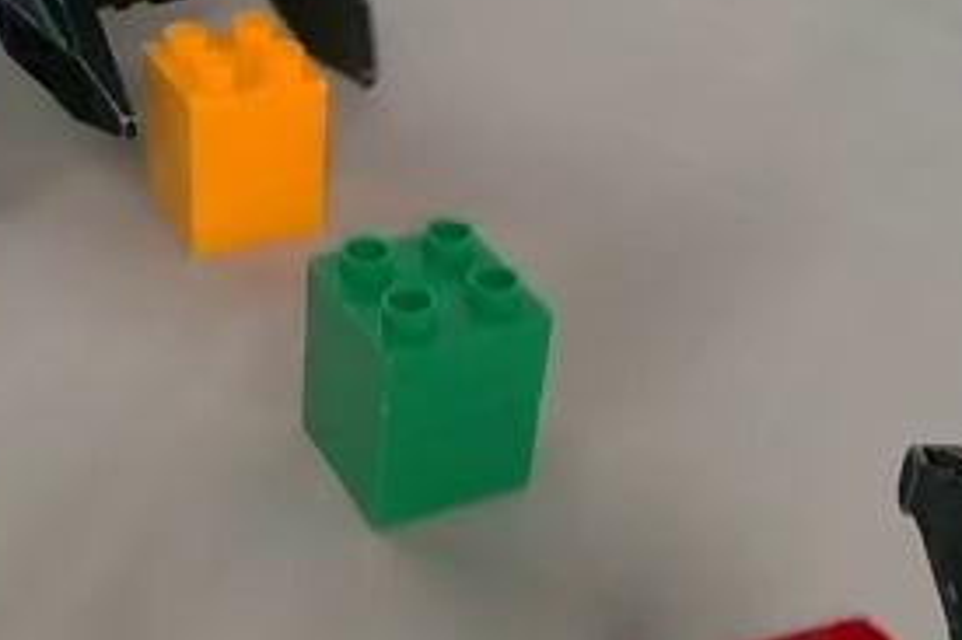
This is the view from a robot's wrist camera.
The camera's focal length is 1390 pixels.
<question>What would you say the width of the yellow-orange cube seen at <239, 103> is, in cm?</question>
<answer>3.8</answer>
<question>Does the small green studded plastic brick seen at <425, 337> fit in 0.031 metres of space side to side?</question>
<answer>No.</answer>
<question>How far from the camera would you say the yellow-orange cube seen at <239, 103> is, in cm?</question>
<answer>29.0</answer>
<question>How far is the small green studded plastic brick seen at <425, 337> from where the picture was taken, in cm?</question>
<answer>22.2</answer>
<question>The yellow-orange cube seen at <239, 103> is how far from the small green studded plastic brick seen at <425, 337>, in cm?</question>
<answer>9.2</answer>
